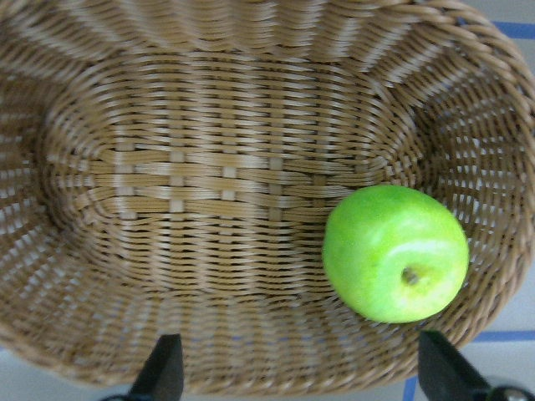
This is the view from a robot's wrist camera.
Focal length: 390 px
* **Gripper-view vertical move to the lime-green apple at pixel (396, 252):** up
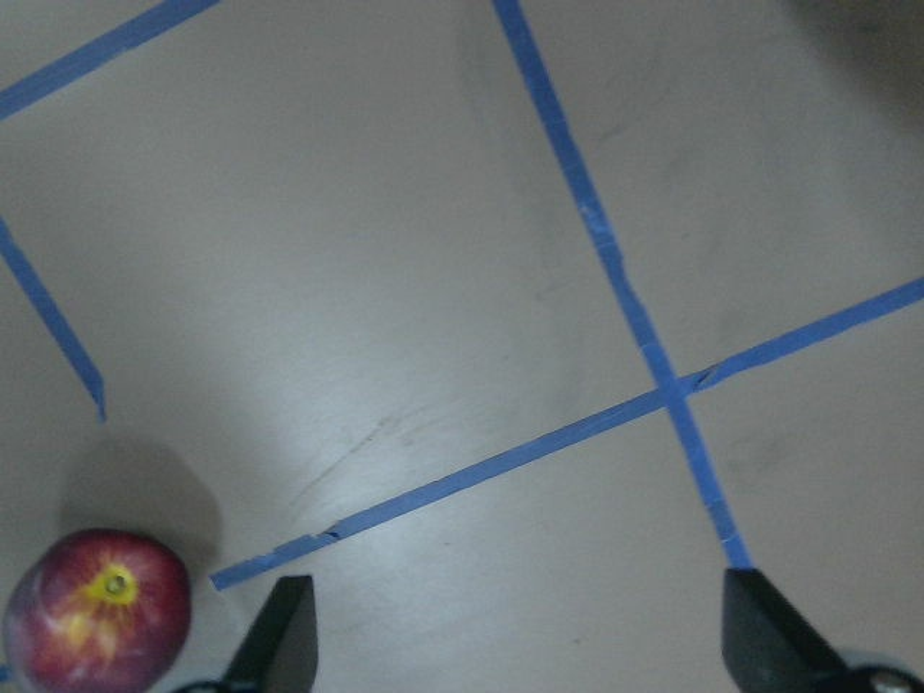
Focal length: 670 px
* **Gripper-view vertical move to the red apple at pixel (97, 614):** down
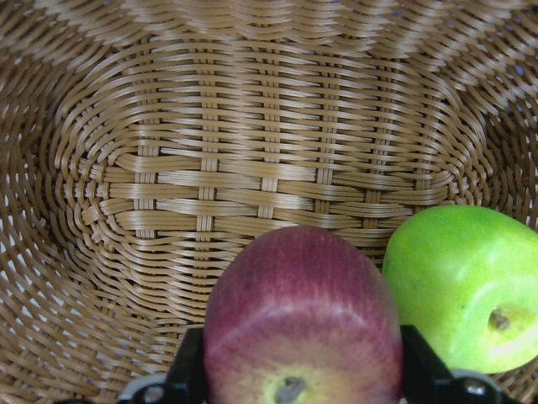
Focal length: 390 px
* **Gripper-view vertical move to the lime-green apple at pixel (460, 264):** up
